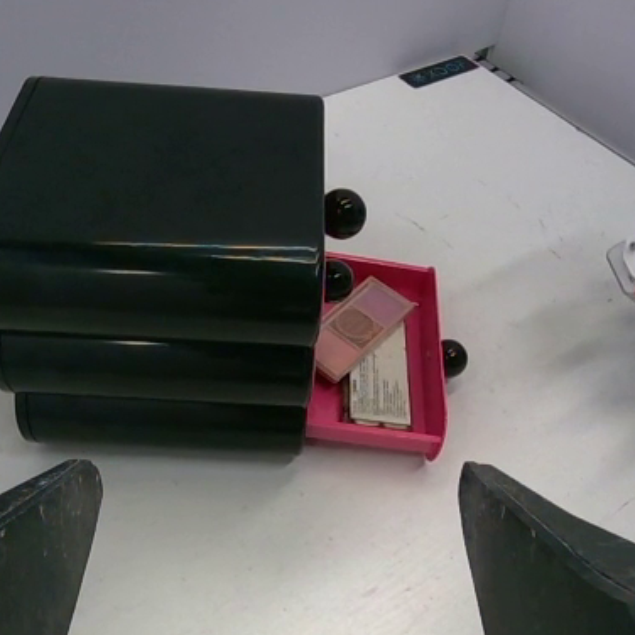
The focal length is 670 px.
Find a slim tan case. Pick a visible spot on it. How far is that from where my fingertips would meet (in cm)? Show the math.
Where the fingertips would meet: pixel (275, 478), depth: about 14.9 cm
Slim tan case: pixel (382, 384), depth: about 49.7 cm
Ahead = object depth - fingertip depth = 49.7 - 14.9 = 34.8 cm
Right of the fingertips: about 6.7 cm
Down from the fingertips: about -3.1 cm
Distance = sqrt(ahead^2 + right^2 + down^2) = sqrt(34.8^2 + 6.7^2 + (-3.1)^2) = 35.6 cm
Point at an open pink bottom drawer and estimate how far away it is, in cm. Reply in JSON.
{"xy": [426, 377], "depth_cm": 50.1}
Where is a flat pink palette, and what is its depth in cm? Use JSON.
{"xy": [363, 318], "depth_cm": 52.0}
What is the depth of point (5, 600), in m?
0.105
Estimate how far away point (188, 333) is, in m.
0.362
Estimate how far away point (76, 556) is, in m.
0.138
